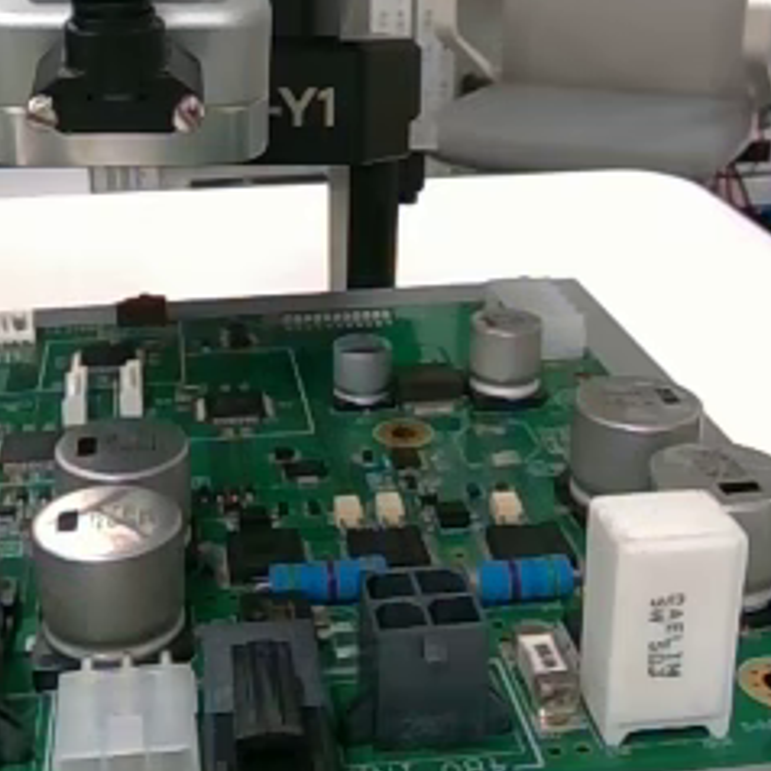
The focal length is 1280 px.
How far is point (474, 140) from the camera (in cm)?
205.2
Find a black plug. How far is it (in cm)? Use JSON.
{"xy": [270, 707], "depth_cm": 12.2}
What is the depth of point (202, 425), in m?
0.212
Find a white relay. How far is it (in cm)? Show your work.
Position in the image: (665, 571)
Endpoints: (664, 494), (664, 730)
Span in the image = 730 - 494 = 236 px
Real span ≈ 2.5 cm
Distance = focal length · real span / span in the image = 1280 · 2.5 / 236 = 13.6 cm
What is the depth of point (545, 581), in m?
0.159
